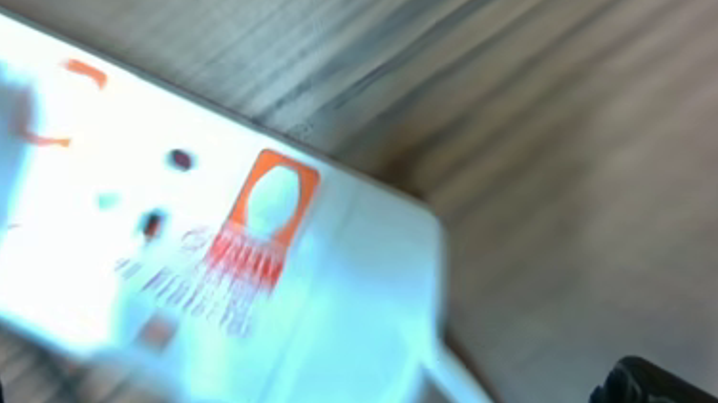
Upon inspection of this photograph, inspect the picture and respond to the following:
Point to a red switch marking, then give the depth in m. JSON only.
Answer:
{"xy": [266, 216], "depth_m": 0.154}

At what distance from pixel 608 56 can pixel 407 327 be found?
94 mm

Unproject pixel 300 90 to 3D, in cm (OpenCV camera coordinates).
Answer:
(-1.7, -3.2, 17.5)

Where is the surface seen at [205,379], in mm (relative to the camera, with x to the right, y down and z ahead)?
(-40, 45, 159)

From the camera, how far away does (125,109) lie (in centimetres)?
15.7

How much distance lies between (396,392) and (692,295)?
91mm

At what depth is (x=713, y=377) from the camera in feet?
0.610

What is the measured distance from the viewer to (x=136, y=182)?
0.491ft

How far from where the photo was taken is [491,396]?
185 mm

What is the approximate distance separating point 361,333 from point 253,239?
0.035 metres

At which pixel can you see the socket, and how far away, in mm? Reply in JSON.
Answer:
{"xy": [115, 232], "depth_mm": 151}

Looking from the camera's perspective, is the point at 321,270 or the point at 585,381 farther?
the point at 585,381

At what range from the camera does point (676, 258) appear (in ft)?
0.598

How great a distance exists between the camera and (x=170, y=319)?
156 mm

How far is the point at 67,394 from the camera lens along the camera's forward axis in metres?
0.186

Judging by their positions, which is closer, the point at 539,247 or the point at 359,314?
the point at 359,314

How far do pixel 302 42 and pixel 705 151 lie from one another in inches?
4.59

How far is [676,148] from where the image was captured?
17.9 cm
